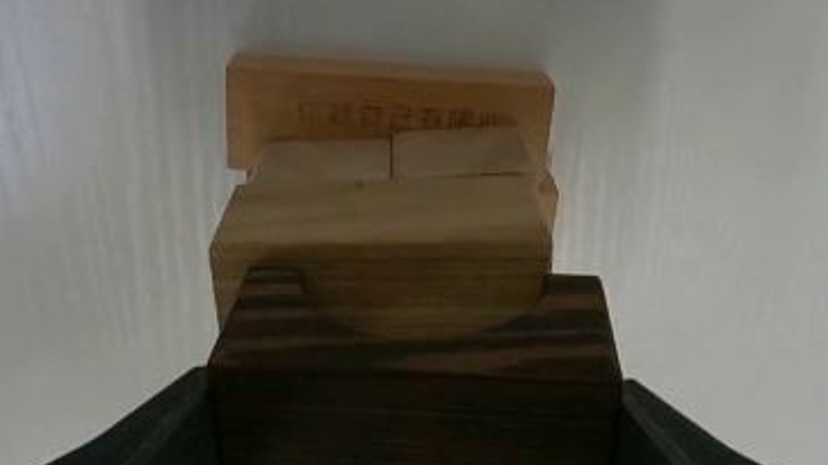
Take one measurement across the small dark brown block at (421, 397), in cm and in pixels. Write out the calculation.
Actual span ≈ 5.9 cm
Endpoints: (210, 392), (618, 402)
Span in the image = √((618 − 210)² + (402 − 392)²) = 408 px
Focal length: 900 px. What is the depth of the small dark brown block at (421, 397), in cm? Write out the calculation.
Distance = focal length × actual span / span in the image = 900 × 5.9 / 408 = 13.0 cm
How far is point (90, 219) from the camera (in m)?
0.23
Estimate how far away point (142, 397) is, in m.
0.25
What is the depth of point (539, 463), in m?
0.13
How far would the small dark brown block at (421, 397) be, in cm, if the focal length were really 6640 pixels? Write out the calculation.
Distance = focal length × actual span / span in the image = 6640 × 5.9 / 408 = 96.0 cm
